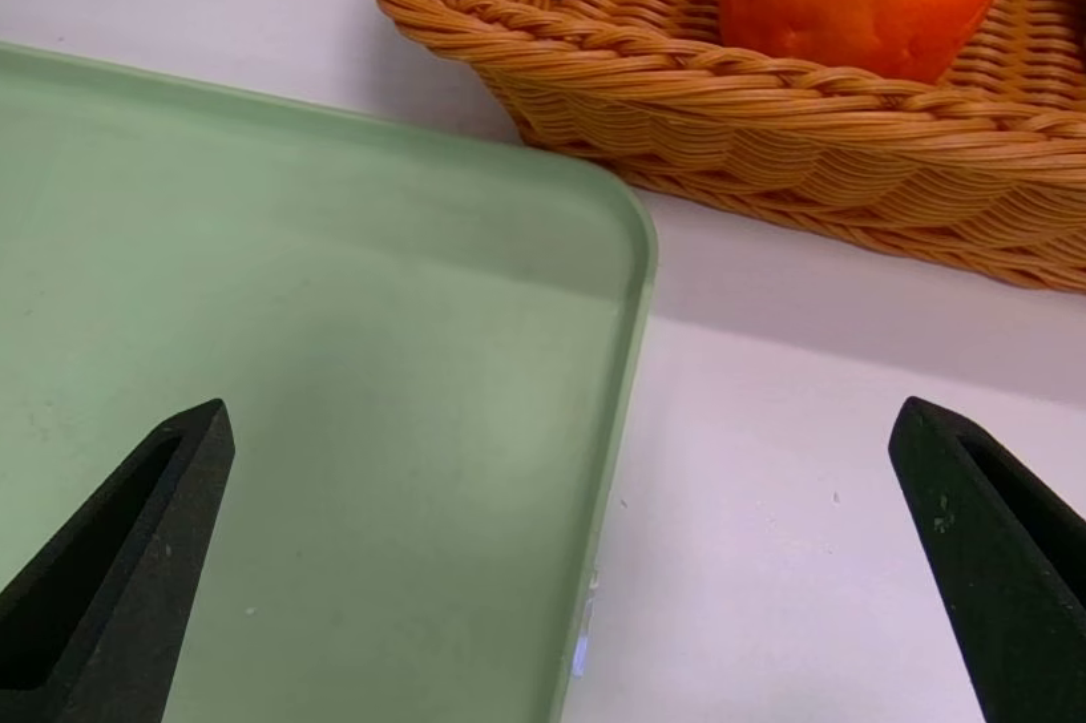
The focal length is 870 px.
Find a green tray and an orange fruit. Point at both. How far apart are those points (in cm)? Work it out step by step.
Green tray: pixel (166, 243), depth ≈ 27.9 cm
Orange fruit: pixel (893, 28), depth ≈ 22.5 cm
Offset in the image plane ≈ 21.5 cm
Depth offset = 27.9 − 22.5 = 5.4 cm
Total distance = √(offset in the image plane² + depth offset²) = √(21.5² + 5.4²) = 22.2 cm
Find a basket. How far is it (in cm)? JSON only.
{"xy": [1041, 174], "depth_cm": 19.2}
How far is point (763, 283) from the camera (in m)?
0.275
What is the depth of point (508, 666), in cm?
23.5
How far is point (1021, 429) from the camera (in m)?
0.260
